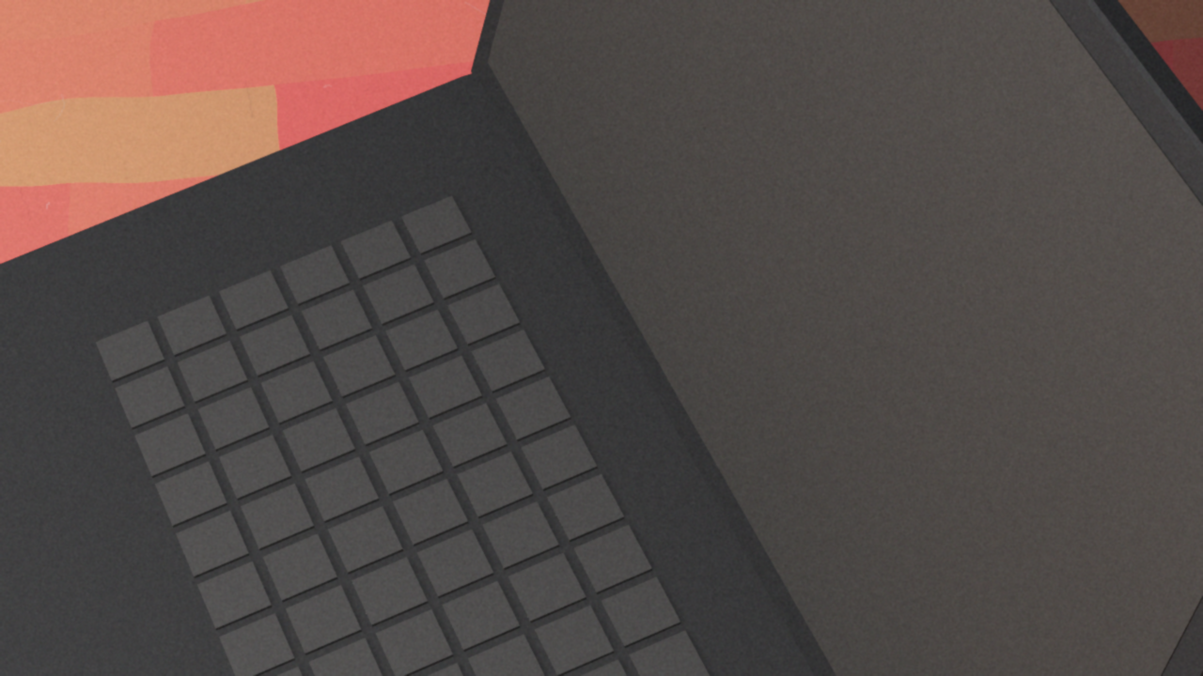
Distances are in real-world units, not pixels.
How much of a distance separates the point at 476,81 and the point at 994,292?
11.13 inches

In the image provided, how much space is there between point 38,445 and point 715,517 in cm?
19.6

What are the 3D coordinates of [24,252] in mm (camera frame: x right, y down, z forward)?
(-173, -26, 997)

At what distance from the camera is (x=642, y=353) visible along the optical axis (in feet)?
3.014

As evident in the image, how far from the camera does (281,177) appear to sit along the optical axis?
98.5cm

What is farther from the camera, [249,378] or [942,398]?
[249,378]

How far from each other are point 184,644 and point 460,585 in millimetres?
75

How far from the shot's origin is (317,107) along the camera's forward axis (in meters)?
1.017

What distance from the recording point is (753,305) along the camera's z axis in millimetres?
857

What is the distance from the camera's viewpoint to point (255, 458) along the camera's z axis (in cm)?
91.9

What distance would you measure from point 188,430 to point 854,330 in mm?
214

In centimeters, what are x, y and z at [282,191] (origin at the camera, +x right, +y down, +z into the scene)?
(-9.4, -4.3, 98.1)

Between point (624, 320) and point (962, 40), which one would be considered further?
point (624, 320)

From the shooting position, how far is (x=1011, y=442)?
754 mm

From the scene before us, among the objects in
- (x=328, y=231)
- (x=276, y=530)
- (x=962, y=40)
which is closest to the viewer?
(x=962, y=40)

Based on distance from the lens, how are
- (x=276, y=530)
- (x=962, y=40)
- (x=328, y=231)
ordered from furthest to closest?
(x=328, y=231) → (x=276, y=530) → (x=962, y=40)

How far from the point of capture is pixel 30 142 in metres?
1.026

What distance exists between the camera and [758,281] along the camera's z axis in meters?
0.853

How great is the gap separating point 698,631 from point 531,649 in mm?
44

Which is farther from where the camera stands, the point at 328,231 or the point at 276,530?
the point at 328,231

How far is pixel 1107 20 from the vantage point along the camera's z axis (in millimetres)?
706

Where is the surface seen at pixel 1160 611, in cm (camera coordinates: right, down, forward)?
(11.9, 5.8, 70.9)

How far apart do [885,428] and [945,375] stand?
3.2 centimetres
